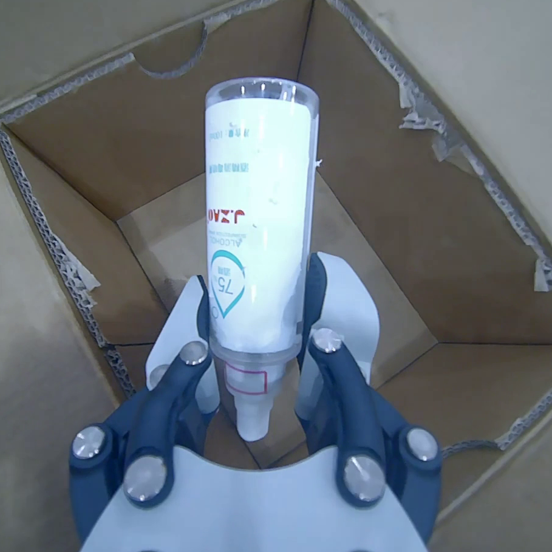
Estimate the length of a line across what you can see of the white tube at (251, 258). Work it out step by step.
Real size ≈ 3.5 cm
Edges: (207, 258), (306, 258)
Apparent size = 306 − 207 = 99 px
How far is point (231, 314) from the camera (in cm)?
10.3
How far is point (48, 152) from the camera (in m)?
0.185
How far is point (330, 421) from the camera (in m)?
0.074
